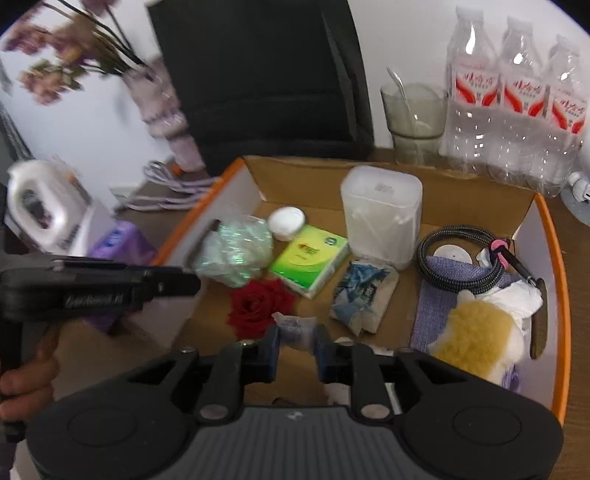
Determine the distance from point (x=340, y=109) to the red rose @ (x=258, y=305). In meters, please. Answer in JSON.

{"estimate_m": 0.22}

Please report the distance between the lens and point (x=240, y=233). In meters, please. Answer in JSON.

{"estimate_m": 0.25}

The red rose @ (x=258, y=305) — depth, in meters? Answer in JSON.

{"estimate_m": 0.22}

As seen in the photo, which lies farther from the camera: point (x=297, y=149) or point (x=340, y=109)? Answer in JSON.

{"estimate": "point (x=297, y=149)"}

